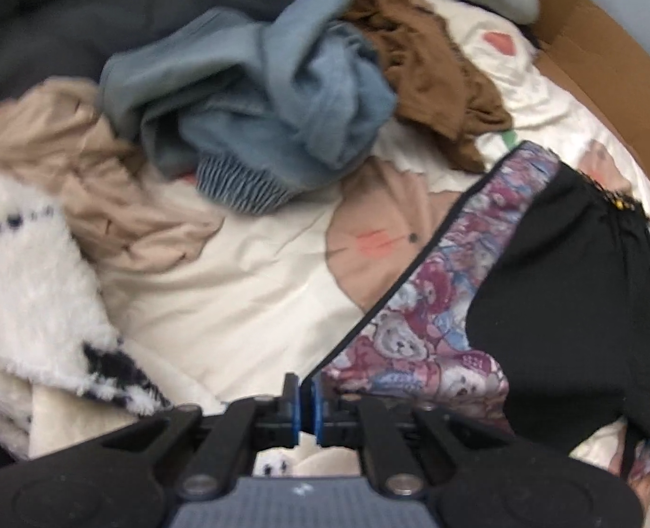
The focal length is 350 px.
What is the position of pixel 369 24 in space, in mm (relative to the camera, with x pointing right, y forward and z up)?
(66, 387, 331)

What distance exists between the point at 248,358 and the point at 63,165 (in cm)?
25.3

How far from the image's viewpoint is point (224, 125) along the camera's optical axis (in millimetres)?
281

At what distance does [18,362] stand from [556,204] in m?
0.543

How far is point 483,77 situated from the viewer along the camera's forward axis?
427 mm

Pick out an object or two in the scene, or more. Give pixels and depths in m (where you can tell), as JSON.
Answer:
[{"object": "blue sweatshirt", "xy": [259, 108], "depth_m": 0.273}, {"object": "cream bedsheet", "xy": [230, 288], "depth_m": 0.316}, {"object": "bear-print garment", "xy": [423, 339]}, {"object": "beige garment", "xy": [84, 156], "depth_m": 0.247}, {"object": "cardboard box", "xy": [607, 76]}, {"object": "brown garment", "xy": [428, 71], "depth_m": 0.331}]

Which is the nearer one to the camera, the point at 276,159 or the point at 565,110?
the point at 276,159

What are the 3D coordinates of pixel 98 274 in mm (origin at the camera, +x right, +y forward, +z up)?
(-200, 256, -5)

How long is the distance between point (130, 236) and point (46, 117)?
14.7 cm

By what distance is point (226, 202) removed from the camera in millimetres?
300

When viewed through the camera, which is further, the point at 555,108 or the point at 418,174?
the point at 555,108

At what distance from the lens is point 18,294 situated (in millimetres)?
150

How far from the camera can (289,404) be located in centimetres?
9.9

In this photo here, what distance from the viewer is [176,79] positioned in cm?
24.8

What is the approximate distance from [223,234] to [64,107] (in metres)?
0.209

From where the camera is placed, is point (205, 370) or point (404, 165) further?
point (404, 165)

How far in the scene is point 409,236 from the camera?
0.367 metres

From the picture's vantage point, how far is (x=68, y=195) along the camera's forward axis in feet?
0.773
